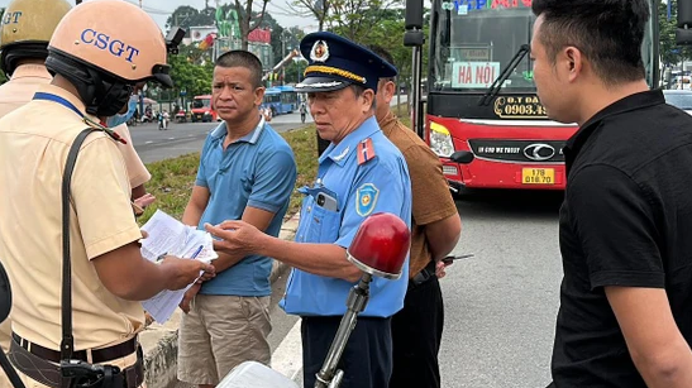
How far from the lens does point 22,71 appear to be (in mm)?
3102

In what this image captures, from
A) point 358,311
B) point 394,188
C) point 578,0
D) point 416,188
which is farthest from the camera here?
point 416,188

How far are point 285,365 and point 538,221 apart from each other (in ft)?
20.0

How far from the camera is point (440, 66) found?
9.79 m

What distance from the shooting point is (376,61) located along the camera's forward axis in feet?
9.76

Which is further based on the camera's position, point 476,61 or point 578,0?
point 476,61

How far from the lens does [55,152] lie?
1.83 meters

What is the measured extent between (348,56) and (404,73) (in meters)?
46.1

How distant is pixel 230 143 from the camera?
11.3 feet

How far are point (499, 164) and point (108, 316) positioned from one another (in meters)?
7.71

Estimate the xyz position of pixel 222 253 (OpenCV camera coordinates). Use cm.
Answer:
(-44, 21, 287)

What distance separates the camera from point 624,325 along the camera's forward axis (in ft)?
5.45

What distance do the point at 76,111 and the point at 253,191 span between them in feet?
4.61

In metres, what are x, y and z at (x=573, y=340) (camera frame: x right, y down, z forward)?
(0.47, 0.31, 1.81)

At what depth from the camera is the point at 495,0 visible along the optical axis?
9.54 metres

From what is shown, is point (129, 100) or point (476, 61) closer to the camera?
point (129, 100)

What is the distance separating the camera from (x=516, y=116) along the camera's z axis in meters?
9.29

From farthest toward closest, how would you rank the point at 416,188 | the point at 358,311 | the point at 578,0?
the point at 416,188 → the point at 358,311 → the point at 578,0

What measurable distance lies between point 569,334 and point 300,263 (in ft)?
3.17

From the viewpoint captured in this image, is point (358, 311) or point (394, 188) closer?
point (358, 311)

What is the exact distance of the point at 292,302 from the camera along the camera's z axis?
2.73 m

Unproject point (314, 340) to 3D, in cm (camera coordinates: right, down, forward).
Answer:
(-11, 48, 273)

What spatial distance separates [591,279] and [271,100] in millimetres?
66703
